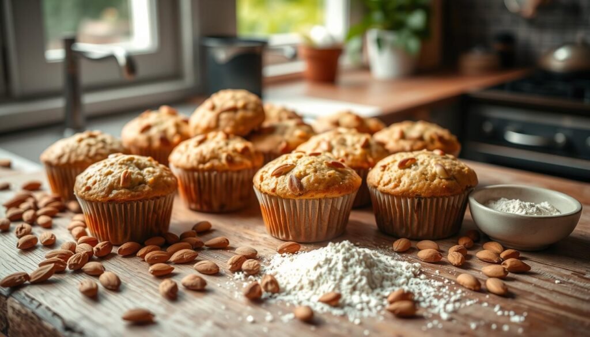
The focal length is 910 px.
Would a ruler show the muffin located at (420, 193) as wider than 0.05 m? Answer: Yes.
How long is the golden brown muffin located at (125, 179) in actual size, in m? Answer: 0.070 m.
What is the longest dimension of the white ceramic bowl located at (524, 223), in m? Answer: 0.073 m.
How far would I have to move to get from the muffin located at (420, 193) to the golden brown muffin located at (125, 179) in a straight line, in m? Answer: 0.205 m.
